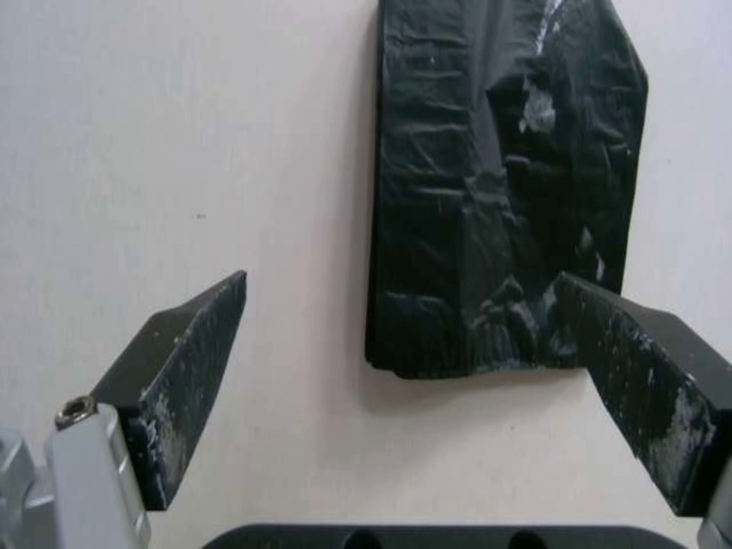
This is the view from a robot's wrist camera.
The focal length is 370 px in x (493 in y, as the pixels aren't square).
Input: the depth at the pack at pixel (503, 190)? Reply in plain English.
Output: The distance between the lens and the pack at pixel (503, 190) is 36.4 cm.
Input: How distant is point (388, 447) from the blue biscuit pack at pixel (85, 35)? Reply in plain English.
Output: I don't see a blue biscuit pack.
